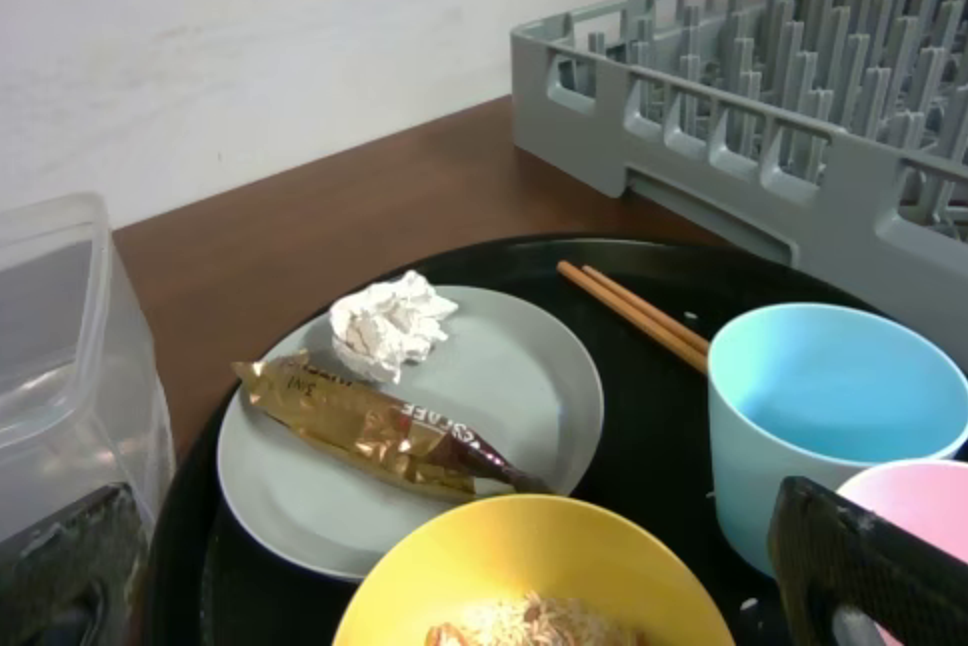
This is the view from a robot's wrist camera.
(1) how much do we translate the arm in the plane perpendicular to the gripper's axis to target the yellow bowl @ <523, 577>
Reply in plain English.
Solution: Slide 2.3cm right and 12.9cm down.
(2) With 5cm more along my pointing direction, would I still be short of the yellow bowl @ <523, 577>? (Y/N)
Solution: Y
